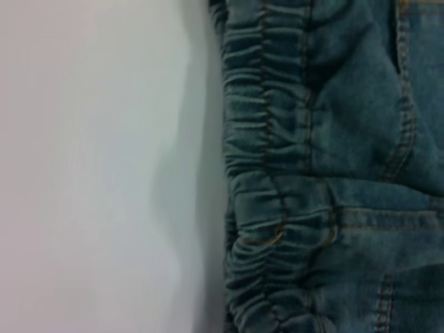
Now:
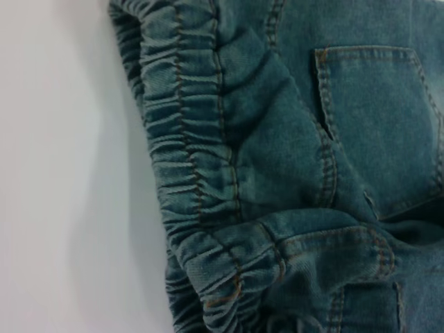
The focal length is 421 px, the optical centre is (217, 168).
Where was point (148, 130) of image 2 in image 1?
[225, 61]
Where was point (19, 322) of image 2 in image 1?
[88, 241]
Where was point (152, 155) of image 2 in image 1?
[225, 88]
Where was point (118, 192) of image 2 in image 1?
[190, 124]
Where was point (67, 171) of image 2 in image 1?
[143, 95]
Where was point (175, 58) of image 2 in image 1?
out of view
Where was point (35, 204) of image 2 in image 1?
[110, 124]
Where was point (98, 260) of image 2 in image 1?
[167, 190]
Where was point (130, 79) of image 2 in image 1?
[210, 5]
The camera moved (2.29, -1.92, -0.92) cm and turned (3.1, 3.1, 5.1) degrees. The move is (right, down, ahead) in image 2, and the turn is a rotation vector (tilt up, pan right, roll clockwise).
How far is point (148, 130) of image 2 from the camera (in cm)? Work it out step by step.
Same point in image 1: (225, 61)
Lens distortion: small
Without the rotation = (225, 61) rotated by (-3.1, -3.1, -5.1) degrees = (194, 86)
Disparity in x = 194 - 148 = 46 px
Pixels from centre = 194 - 217 = -23 px
Depth = (focal length × move right - pixels from centre × move ahead) / disparity = (421 × 2.29 - (-23) × (-0.92)) / 46 = (964.09 - 21.16) / 46 = 942.93 / 46 = 20.5 cm
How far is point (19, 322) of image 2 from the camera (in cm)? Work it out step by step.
Same point in image 1: (88, 241)
Lens distortion: small
Without the rotation = (88, 241) rotated by (-3.1, -3.1, -5.1) degrees = (69, 279)
Disparity in x = 69 - 19 = 50 px
Pixels from centre = 69 - 217 = -148 px
Depth = (focal length × move right - pixels from centre × move ahead) / disparity = (421 × 2.29 - (-148) × (-0.92)) / 50 = (964.09 - 136.16) / 50 = 827.93 / 50 = 16.6 cm
